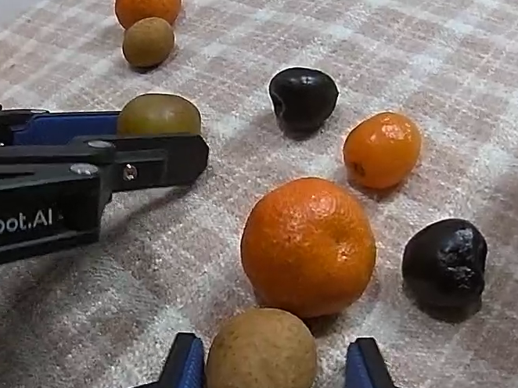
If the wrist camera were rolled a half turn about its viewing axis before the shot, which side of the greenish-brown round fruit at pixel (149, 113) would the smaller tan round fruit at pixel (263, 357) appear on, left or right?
left
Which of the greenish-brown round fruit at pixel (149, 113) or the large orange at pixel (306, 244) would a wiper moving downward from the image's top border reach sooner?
the greenish-brown round fruit
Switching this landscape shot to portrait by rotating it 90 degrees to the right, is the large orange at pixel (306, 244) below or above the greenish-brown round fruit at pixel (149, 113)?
below
